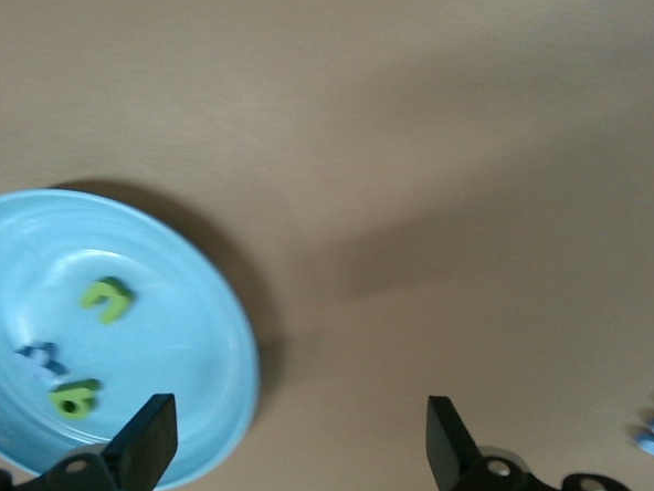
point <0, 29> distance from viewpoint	0.219 metres.
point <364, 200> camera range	0.235 metres.
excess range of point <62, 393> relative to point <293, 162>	0.038 metres.
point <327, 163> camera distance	0.230 metres.
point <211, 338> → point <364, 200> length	0.123 metres.
